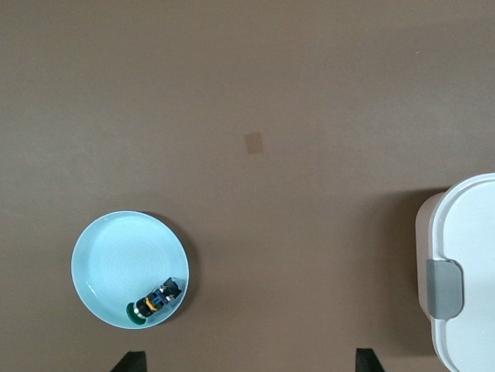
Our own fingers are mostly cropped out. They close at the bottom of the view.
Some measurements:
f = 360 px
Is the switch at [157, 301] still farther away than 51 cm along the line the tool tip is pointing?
no
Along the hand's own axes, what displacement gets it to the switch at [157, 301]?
In the gripper frame, the offset from the fingertips to the switch at [157, 301] is 16.5 cm to the left, 8.4 cm down and 35.1 cm forward.
